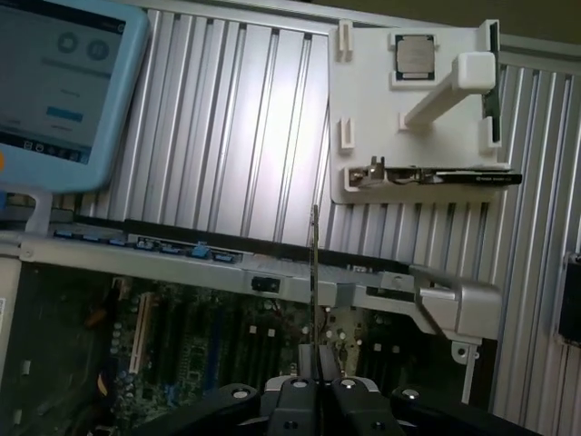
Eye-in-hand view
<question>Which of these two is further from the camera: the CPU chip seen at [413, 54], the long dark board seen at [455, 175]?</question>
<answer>That would be the CPU chip.</answer>
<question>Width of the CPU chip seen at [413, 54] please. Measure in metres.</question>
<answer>I'd say 0.045 metres.</answer>
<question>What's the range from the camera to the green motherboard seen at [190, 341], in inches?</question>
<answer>Estimated at 15.7 inches.</answer>
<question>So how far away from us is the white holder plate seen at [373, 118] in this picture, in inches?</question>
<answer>About 16.5 inches.</answer>
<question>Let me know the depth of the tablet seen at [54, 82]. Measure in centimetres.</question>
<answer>Roughly 38.9 centimetres from the viewpoint.</answer>
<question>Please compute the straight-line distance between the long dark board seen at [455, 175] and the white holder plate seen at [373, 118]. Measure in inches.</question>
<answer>Best guess: 4.8 inches.</answer>
